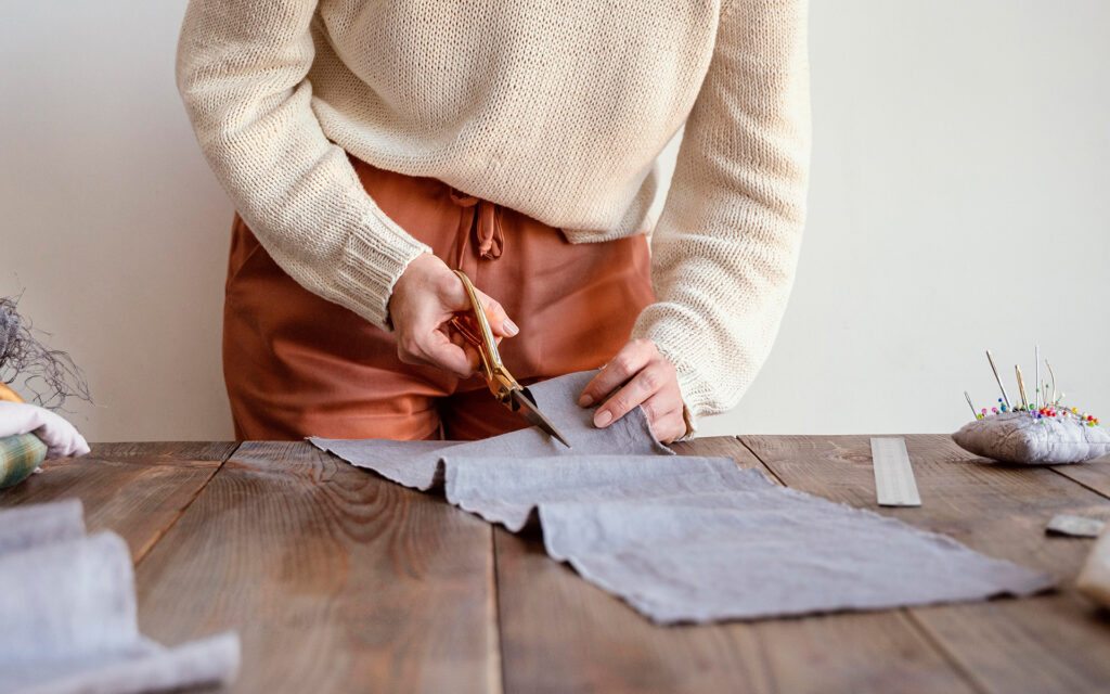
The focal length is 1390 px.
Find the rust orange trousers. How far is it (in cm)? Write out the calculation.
Pixel: (360, 358)
Edge pixels: (223, 371), (649, 265)
Span in the image = √((649 − 223)² + (371 − 265)²) = 439 px
Real span ≈ 42.7 cm
Depth = focal length × real span / span in the image = 1390 × 42.7 / 439 = 135.2 cm
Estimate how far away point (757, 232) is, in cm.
132.3
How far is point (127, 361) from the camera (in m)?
1.692
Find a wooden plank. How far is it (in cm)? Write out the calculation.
Pixel: (327, 579)
Edge pixels: (160, 542), (494, 615)
Span in the image = √((494 − 160)² + (615 − 542)²) = 342 px
Real span ≈ 20.4 cm
Depth = focal length × real span / span in the image = 1390 × 20.4 / 342 = 82.9 cm
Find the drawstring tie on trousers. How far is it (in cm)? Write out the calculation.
Pixel: (479, 227)
Edge pixels: (455, 188), (493, 259)
Span in the image = √((493 − 455)² + (259 − 188)²) = 81 px
Real span ≈ 7.6 cm
Depth = focal length × real span / span in the image = 1390 × 7.6 / 81 = 130.4 cm
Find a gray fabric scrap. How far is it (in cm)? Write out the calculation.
Pixel: (688, 522)
Edge pixels: (311, 438), (1044, 589)
Span in the image = √((1044 − 311)² + (589 − 438)²) = 748 px
Real span ≈ 47.7 cm
Depth = focal length × real span / span in the image = 1390 × 47.7 / 748 = 88.6 cm
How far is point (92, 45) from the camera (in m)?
1.621
